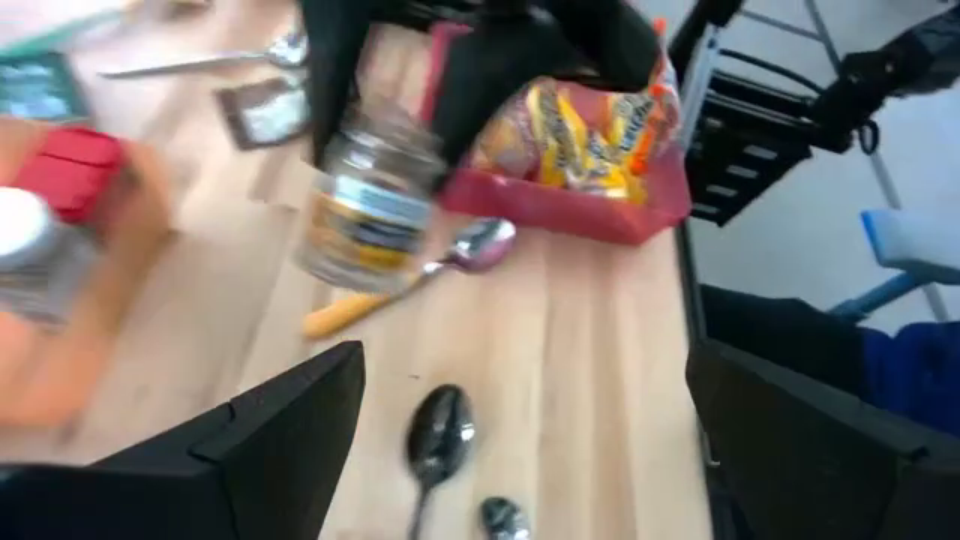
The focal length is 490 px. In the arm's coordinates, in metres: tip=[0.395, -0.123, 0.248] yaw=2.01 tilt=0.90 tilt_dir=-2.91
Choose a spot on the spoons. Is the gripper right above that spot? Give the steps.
Spoons: pixel (438, 432)
Going straight down, the gripper lands at: (403, 491)
Gap right in the image: about 0.018 m
Gap up in the image: about 0.036 m
Image right, in the arm's axes = (cos(yaw), sin(yaw)) = (cos(2.01), sin(2.01)) = (-0.425, 0.905)
Image up, in the arm's axes = (-sin(yaw), cos(yaw)) = (-0.905, -0.425)
Move = gap right * image right + gap up * image up = 0.018 * (-0.425, 0.905) + 0.036 * (-0.905, -0.425) = (-0.040, 0.001) m
Target = tip + move = (0.395, -0.123) + (-0.040, 0.001) = (0.355, -0.122) m
Length of the move = sqrt((-0.040)^2 + 0.001^2) = 0.040 m
Lined up (within 0.02 m)? 0.040 >= 0.02, so no
